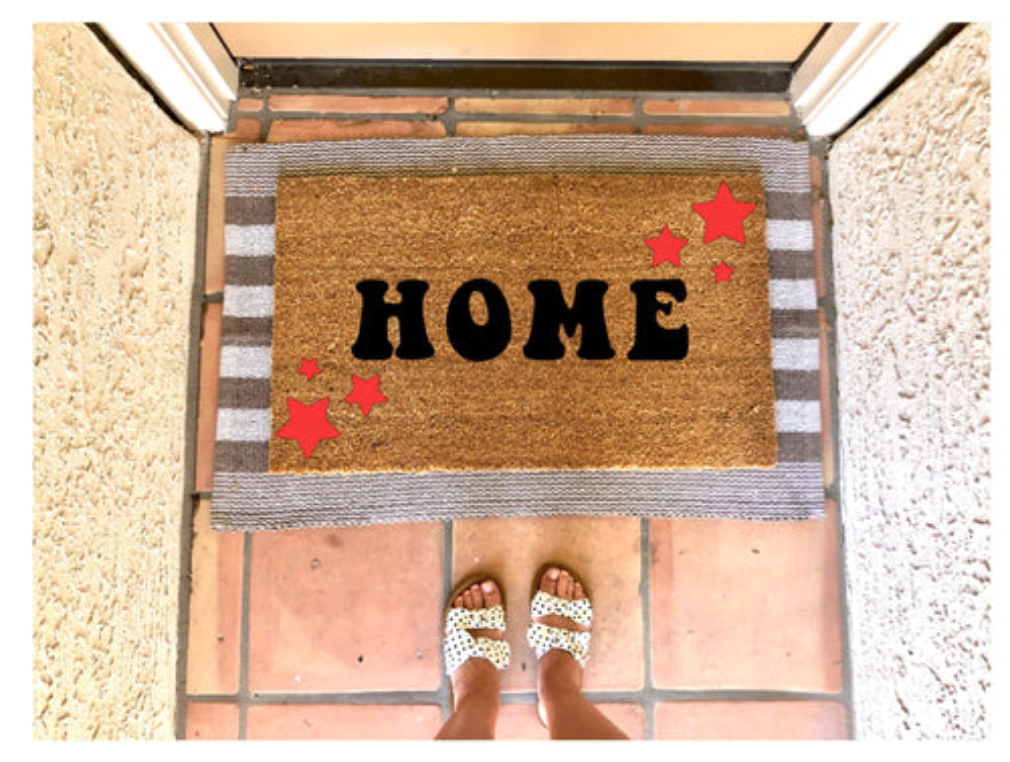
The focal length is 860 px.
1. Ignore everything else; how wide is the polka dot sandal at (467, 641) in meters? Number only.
0.1
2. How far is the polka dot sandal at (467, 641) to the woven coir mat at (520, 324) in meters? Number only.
0.5
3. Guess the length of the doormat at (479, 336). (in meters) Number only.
0.9
